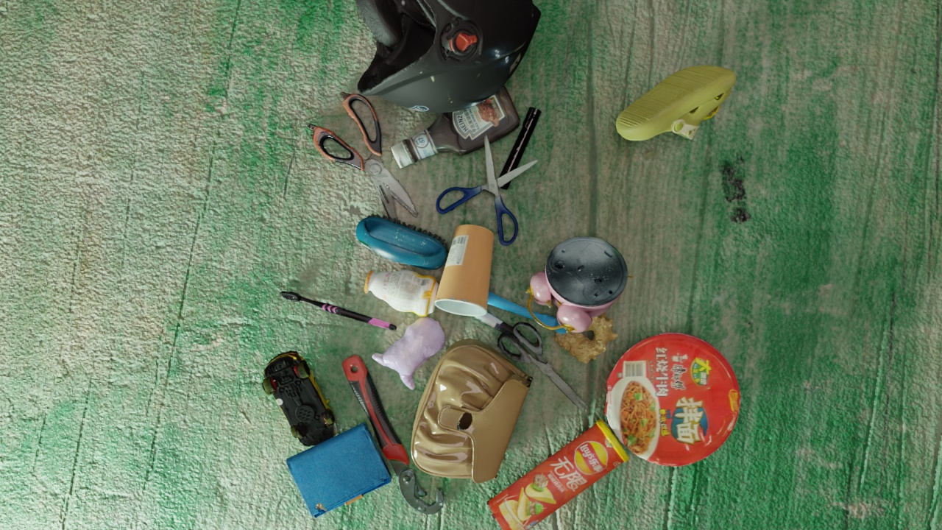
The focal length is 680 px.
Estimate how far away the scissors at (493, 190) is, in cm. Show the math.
Edges: (536, 161), (498, 238)
Actual size across the line of sight ~ 13.0 cm
Size in pixels = sqrt((536 - 498)**2 + (238 - 161)**2) = 86 px
Depth = focal length * actual size / size in pixels = 680 * 13.0 / 86 = 102.8 cm
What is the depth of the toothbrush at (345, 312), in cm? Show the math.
Edges: (280, 293), (396, 329)
Actual size across the line of sight ~ 18.8 cm
Size in pixels = sqrt((396 - 280)**2 + (329 - 293)**2) = 121 px
Depth = focal length * actual size / size in pixels = 680 * 18.8 / 121 = 105.7 cm
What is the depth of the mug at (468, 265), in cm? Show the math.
Edges: (473, 224), (460, 315)
Actual size across the line of sight ~ 13.5 cm
Size in pixels = sqrt((473 - 460)**2 + (315 - 224)**2) = 92 px
Depth = focal length * actual size / size in pixels = 680 * 13.5 / 92 = 99.8 cm
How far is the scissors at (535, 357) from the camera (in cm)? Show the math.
Edges: (497, 340), (587, 405)
Actual size across the line of sight ~ 16.7 cm
Size in pixels = sqrt((587 - 497)**2 + (405 - 340)**2) = 111 px
Depth = focal length * actual size / size in pixels = 680 * 16.7 / 111 = 102.3 cm
